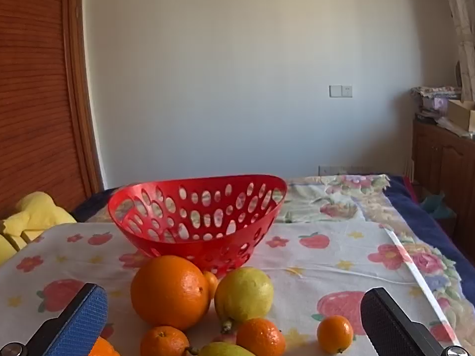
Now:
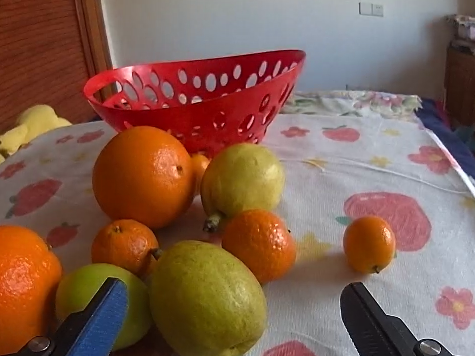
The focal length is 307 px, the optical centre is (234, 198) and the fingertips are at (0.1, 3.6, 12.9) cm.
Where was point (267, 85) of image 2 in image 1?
[259, 221]
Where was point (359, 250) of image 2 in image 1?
[328, 339]
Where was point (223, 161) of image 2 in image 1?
[231, 283]
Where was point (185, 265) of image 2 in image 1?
out of view
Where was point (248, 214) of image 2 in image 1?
[253, 322]
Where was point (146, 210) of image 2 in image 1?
[179, 318]
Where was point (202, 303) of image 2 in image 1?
out of view
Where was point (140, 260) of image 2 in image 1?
[180, 354]
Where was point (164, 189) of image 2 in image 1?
[191, 304]
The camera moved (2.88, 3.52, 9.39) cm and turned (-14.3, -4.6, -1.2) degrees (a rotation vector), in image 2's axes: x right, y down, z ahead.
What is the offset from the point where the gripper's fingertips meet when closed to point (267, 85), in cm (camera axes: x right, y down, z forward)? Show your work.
In image 1: (259, 221)
Lens distortion: too large to triangulate
Estimated depth: about 23.4 cm
Right of the camera: about 2.7 cm
Down from the camera: about -9.1 cm
From the fingertips = (right, down, depth) - fingertips = (2.7, -9.1, 23.4) - (0.1, 3.6, 12.9) = (2.6, -12.7, 10.5) cm
Between the fingers? no
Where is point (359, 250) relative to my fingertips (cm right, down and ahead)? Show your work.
In image 1: (328, 339)
Lens distortion: too large to triangulate
Estimated depth: about 17.6 cm
Right of the camera: about 7.7 cm
Down from the camera: about 3.2 cm
From the fingertips = (right, down, depth) - fingertips = (7.7, 3.2, 17.6) - (0.1, 3.6, 12.9) = (7.6, -0.4, 4.7) cm
Between the fingers? no
